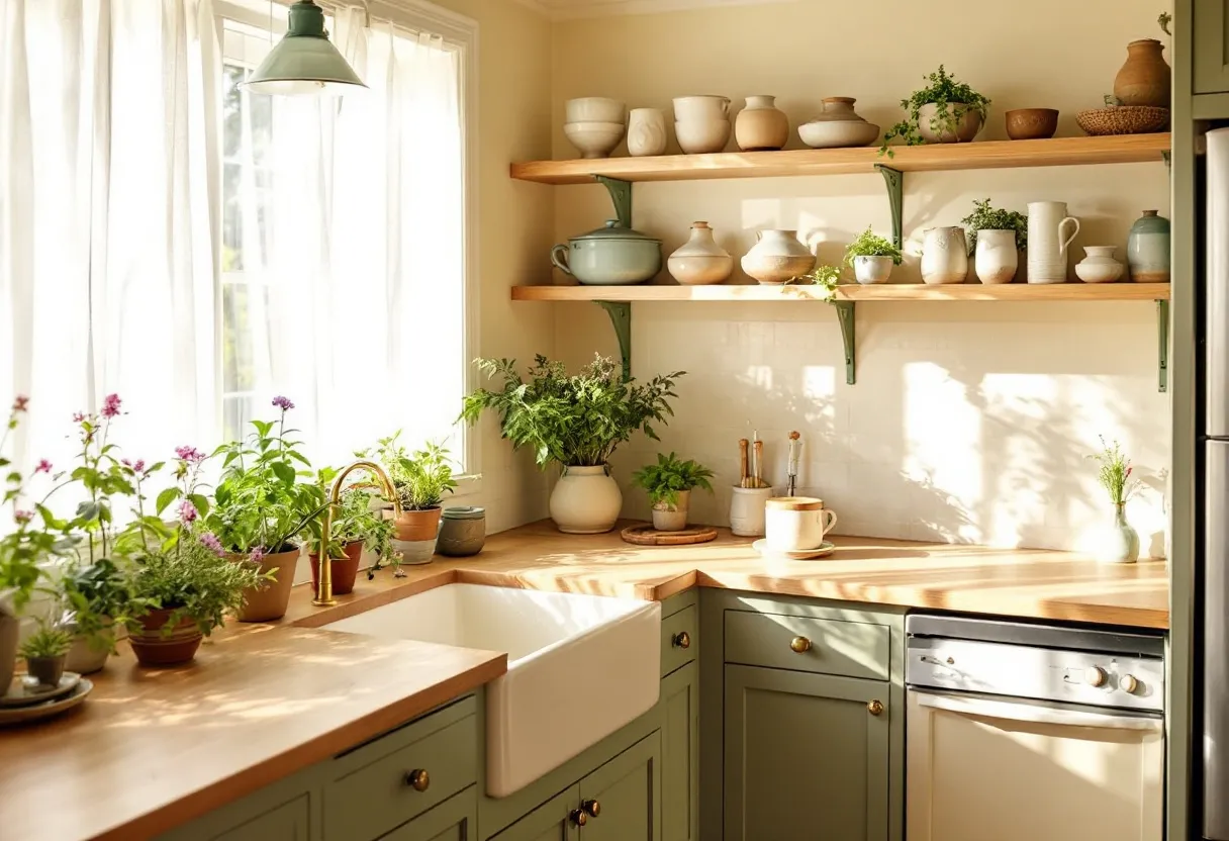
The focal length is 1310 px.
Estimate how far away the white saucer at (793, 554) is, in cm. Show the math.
Edges: (751, 546), (835, 549)
True span ≈ 22.1 cm
Span in the image = sqrt((835 - 751)^2 + (549 - 546)^2) = 84 px
Distance from the camera = focal length * true span / span in the image = 1310 * 22.1 / 84 = 344.7 cm
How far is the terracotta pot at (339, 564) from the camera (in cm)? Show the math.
Edges: (308, 556), (361, 556)
True span ≈ 11.7 cm
Span in the image = 361 - 308 = 53 px
Distance from the camera = focal length * true span / span in the image = 1310 * 11.7 / 53 = 289.2 cm
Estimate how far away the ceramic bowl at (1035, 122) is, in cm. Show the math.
Edges: (1005, 125), (1058, 122)
True span ≈ 13.5 cm
Span in the image = sqrt((1058 - 1005)^2 + (125 - 122)^2) = 53 px
Distance from the camera = focal length * true span / span in the image = 1310 * 13.5 / 53 = 333.7 cm
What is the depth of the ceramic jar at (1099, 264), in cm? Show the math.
Edges: (1074, 267), (1124, 267)
True span ≈ 12.6 cm
Span in the image = 1124 - 1074 = 50 px
Distance from the camera = focal length * true span / span in the image = 1310 * 12.6 / 50 = 330.1 cm
